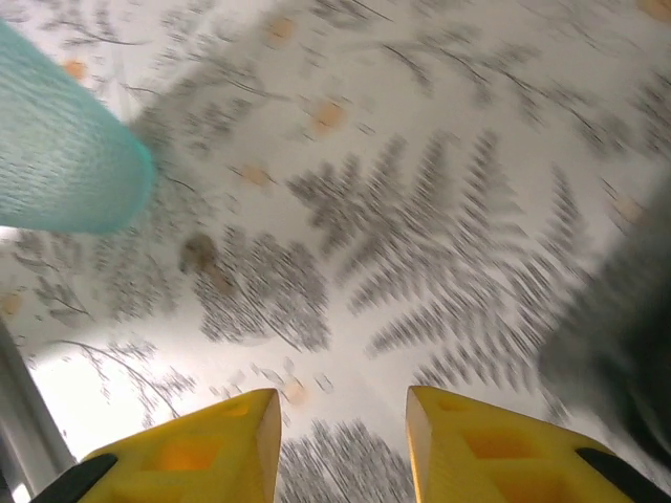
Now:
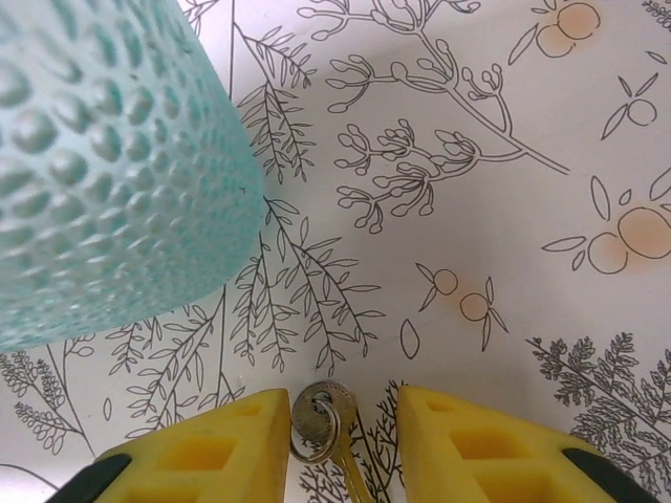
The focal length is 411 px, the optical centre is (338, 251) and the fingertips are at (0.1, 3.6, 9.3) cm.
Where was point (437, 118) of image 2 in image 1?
[228, 96]
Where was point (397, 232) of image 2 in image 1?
[218, 156]
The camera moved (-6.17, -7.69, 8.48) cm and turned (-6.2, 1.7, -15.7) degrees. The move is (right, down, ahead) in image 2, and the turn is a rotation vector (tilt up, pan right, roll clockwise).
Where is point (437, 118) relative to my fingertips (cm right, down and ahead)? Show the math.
Match in image 1: (228, 96)
Lens distortion: small
Corrected for the turn = (228, 96) rotated by (6.2, -1.7, 15.7) degrees = (264, 14)
Disparity in x = 264 − 437 = -173 px
Pixels from centre = 264 − 338 = -74 px
Depth = (focal length × move right − pixels from centre × move ahead) / disparity = (411 × (-6.17) − (-74) × 8.48) / (-173) = (-2535.87 − (-627.52)) / (-173) = -1908.35 / (-173) = 11.0 cm
Right of the camera = (x − centre x) × depth / focal length = (437 − 338) × 11.0 / 411 = 2.6 cm
Down from the camera = (y − centre y) × depth / focal length = (118 − 251) × 11.0 / 411 = -3.6 cm
From the fingertips = (right, down, depth) − fingertips = (2.6, -3.6, 11.0) − (0.1, 3.6, 9.3) = (2.5, -7.2, 1.7) cm
Between the fingers? no
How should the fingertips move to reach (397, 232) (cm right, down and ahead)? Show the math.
Match in image 1: (218, 156)
Lens distortion: small
Corrected for the turn = (218, 156) rotated by (6.2, -1.7, 15.7) degrees = (238, 75)
Disparity in x = 238 − 397 = -159 px
Pixels from centre = 238 − 338 = -100 px
Depth = (focal length × move right − pixels from centre × move ahead) / disparity = (411 × (-6.17) − (-100) × 8.48) / (-159) = (-2535.87 − (-848)) / (-159) = -1687.87 / (-159) = 10.6 cm
Right of the camera = (x − centre x) × depth / focal length = (397 − 338) × 10.6 / 411 = 1.5 cm
Down from the camera = (y − centre y) × depth / focal length = (232 − 251) × 10.6 / 411 = -0.5 cm
From the fingertips = (right, down, depth) − fingertips = (1.5, -0.5, 10.6) − (0.1, 3.6, 9.3) = (1.4, -4.1, 1.3) cm
Between the fingers? no
